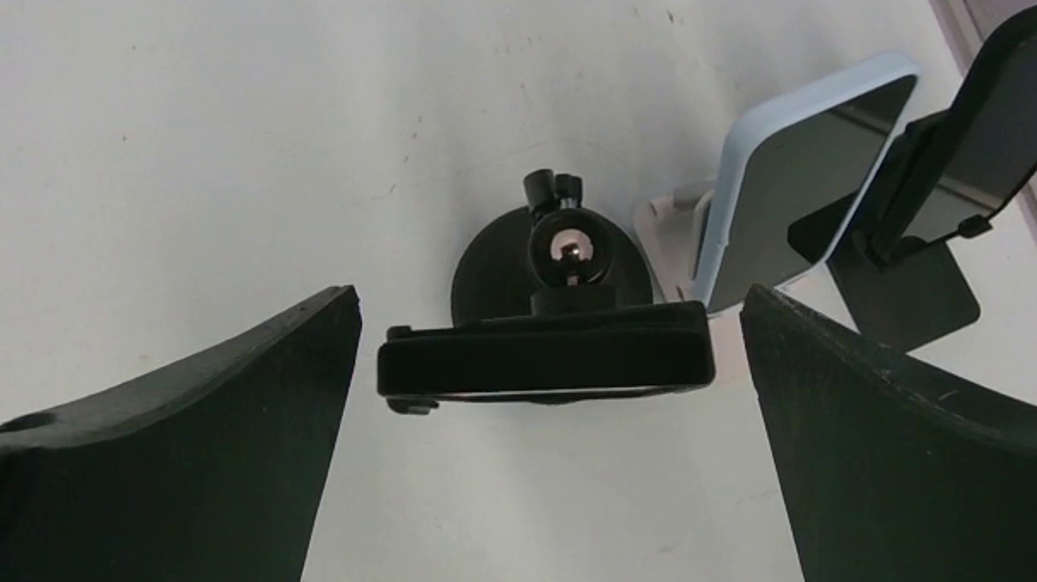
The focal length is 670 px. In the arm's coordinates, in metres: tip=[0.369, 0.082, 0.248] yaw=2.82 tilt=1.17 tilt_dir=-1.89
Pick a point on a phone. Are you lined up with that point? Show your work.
Phone: pixel (807, 151)
Where the gripper would land if it went straight down: (549, 305)
Gap right in the image ≈ 0.092 m
Gap up in the image ≈ 0.068 m
Image right, in the arm's axes = (cos(yaw), sin(yaw)) = (cos(2.82), sin(2.82)) = (-0.949, 0.316)
Image up, in the arm's axes = (-sin(yaw), cos(yaw)) = (-0.316, -0.949)
Move = gap right × image right + gap up × image up = 0.092 × (-0.949, 0.316) + 0.068 × (-0.316, -0.949) = (-0.109, -0.035) m
New position = tip + move = (0.369, 0.082) + (-0.109, -0.035) = (0.260, 0.047) m
Distance to move = √((-0.109)² + (-0.035)²) = 0.114 m
Lined up (within 0.02 m)? 0.114 ≥ 0.02, so no
